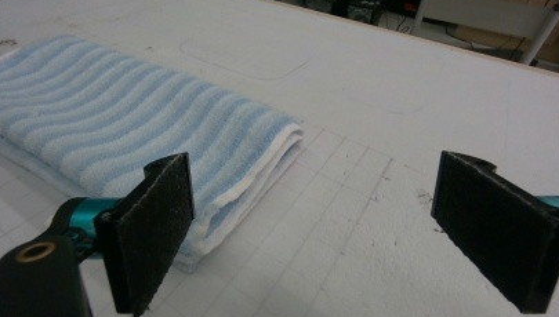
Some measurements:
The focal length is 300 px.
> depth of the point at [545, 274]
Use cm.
approx. 6.3cm
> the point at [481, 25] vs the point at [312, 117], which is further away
the point at [481, 25]
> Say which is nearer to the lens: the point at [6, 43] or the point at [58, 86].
the point at [58, 86]
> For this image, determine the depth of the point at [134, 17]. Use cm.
approx. 42.2cm
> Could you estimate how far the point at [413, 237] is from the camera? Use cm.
approx. 17.4cm
